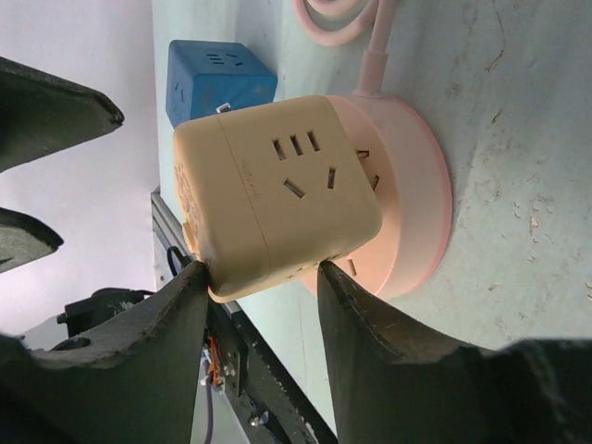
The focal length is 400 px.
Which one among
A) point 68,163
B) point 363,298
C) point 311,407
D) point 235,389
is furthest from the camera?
point 68,163

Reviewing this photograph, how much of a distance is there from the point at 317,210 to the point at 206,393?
0.458 meters

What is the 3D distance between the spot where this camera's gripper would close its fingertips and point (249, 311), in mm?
235

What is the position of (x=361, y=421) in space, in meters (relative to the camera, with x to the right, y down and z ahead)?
(0.013, 0.041, 0.083)

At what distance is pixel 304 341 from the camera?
28.7cm

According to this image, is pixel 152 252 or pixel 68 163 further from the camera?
pixel 152 252

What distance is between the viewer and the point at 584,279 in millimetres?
129

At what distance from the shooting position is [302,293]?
0.278 m

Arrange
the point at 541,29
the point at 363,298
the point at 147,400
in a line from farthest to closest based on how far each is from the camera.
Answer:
the point at 541,29 > the point at 363,298 > the point at 147,400

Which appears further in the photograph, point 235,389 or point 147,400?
point 235,389

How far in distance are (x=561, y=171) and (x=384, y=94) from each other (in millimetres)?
79

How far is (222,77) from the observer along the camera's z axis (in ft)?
0.809

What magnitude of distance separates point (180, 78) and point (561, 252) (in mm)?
227

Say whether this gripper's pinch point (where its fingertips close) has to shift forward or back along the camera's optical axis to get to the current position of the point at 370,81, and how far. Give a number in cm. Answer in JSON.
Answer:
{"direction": "forward", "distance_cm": 2.6}

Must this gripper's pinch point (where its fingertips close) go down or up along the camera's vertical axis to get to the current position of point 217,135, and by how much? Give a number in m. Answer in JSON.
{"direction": "up", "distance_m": 0.045}

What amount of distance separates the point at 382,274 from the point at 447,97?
0.074 meters

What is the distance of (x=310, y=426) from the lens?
11.59 inches

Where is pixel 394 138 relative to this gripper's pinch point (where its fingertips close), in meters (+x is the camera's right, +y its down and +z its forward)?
(0.050, -0.050, 0.007)

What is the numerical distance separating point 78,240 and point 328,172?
65.0 cm

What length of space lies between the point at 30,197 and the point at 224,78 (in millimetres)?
506

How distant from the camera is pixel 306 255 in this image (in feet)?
0.410

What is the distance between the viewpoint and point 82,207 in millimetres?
637

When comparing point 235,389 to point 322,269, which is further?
point 235,389

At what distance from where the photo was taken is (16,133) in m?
0.146

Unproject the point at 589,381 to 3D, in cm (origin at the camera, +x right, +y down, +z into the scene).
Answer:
(2.4, 1.3, 3.4)

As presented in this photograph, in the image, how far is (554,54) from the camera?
12.7 cm

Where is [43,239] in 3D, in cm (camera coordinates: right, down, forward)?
(-6.9, 0.5, 10.3)
